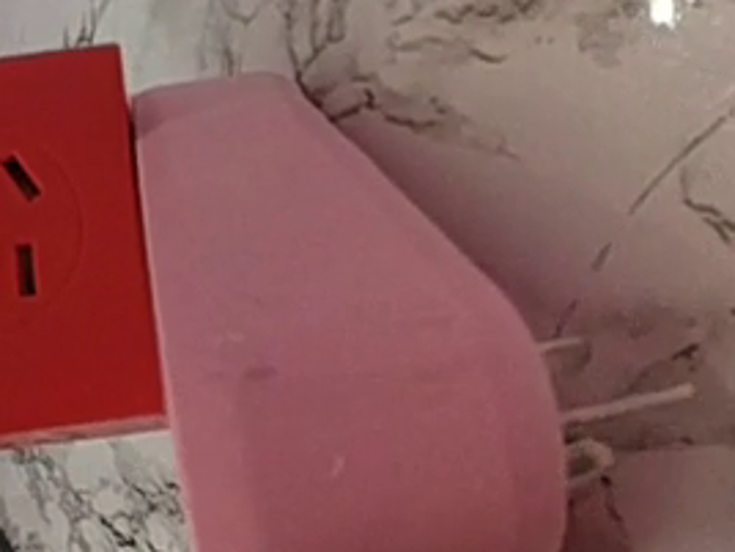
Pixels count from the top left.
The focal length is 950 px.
Depth reading at pixel <196, 130>?
A: 13.5 centimeters
B: 6.7 centimeters
C: 1.6 centimeters
D: 3.3 centimeters
-> A: 13.5 centimeters
Depth reading at pixel <607, 223>?
A: 12.7 centimeters
B: 6.4 centimeters
-> A: 12.7 centimeters
Depth reading at pixel <571, 64>?
A: 20.8 centimeters
B: 13.0 centimeters
-> B: 13.0 centimeters
Depth reading at pixel <632, 273>?
A: 12.4 centimeters
B: 18.8 centimeters
-> A: 12.4 centimeters
Depth reading at pixel <157, 149>?
A: 13.1 centimeters
B: 23.8 centimeters
-> A: 13.1 centimeters
